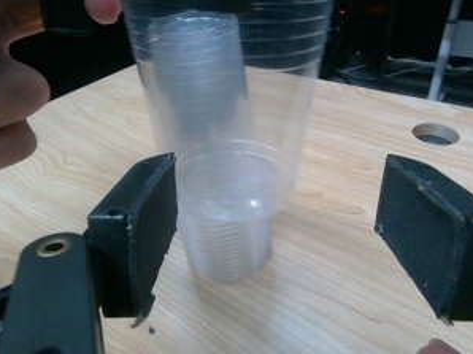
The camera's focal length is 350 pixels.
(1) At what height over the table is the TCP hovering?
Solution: 15.5 centimeters
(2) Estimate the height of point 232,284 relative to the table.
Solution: 0.0 centimeters
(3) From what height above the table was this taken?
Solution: 22.7 centimeters
